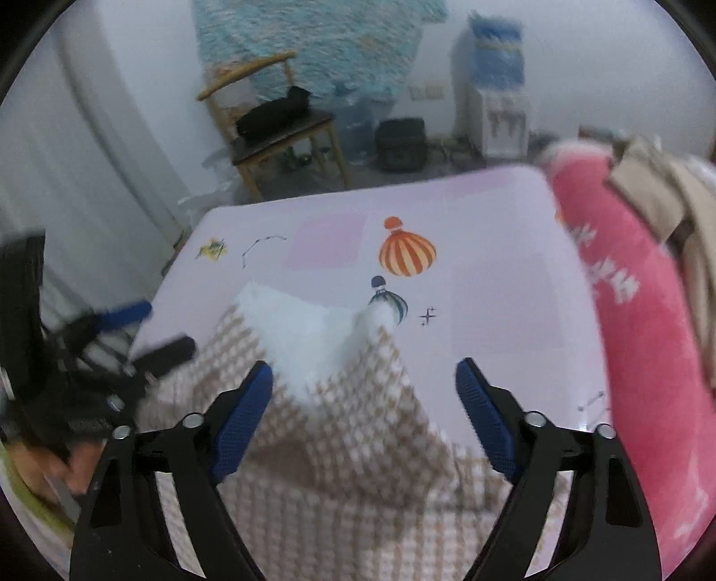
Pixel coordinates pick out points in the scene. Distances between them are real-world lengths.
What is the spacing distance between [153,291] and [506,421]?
1.555 meters

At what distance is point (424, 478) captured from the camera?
144 millimetres

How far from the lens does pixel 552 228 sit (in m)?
0.239

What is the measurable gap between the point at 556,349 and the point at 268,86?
5.461 feet

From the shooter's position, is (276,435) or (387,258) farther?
(387,258)

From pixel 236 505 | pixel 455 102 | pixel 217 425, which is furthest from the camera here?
pixel 455 102

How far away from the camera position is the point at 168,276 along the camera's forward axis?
0.377m

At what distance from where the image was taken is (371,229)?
1.074 ft

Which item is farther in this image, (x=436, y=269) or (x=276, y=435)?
(x=436, y=269)

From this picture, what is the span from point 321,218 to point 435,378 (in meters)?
0.256

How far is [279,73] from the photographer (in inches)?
41.90

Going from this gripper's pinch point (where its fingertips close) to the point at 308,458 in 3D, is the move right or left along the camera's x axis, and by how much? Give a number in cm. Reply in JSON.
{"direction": "left", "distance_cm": 4.2}

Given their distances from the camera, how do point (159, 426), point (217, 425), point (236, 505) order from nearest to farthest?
point (217, 425) → point (236, 505) → point (159, 426)

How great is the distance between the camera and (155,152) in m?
0.916

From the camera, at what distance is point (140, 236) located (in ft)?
3.353

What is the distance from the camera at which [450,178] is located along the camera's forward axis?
1.111ft

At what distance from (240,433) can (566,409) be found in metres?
0.209

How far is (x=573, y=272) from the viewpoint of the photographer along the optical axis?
20.9cm

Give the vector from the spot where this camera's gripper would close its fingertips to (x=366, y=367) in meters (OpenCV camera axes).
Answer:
(0.000, 0.012, 0.047)

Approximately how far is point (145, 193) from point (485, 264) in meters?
1.587

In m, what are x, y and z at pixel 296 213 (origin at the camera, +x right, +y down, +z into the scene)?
(-0.102, -0.117, 0.384)

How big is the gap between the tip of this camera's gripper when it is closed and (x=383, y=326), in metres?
0.053

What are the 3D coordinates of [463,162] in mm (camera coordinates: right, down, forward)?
(479, -637, 1178)

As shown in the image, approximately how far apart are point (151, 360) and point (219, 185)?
1.448m

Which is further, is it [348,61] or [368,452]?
[348,61]

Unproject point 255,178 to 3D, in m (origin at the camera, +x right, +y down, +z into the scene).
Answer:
(-0.547, -0.573, 1.209)

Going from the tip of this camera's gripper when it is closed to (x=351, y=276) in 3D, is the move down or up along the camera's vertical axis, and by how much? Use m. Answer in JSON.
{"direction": "up", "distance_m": 0.054}
